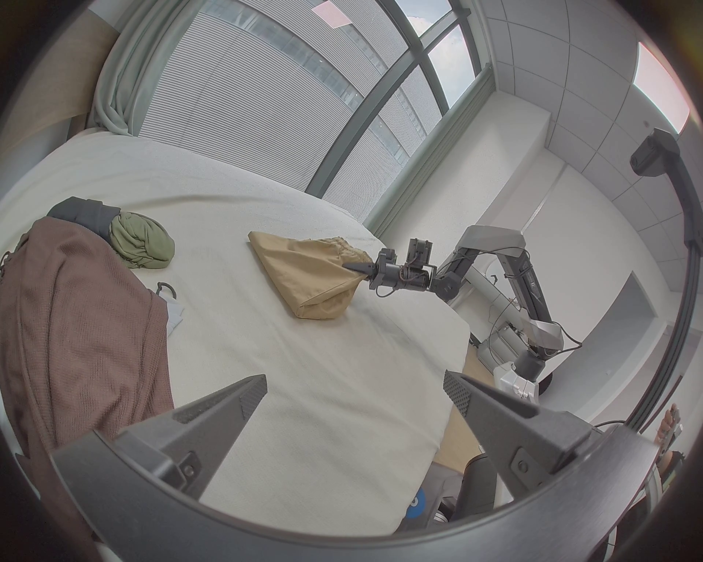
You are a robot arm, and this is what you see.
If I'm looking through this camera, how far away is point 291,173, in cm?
129.9 centimeters
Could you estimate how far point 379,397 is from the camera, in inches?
11.8 inches
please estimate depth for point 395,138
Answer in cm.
150.4 centimeters
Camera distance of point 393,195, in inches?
73.7 inches
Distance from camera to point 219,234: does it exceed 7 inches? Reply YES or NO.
YES
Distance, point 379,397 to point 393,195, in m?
1.962 meters
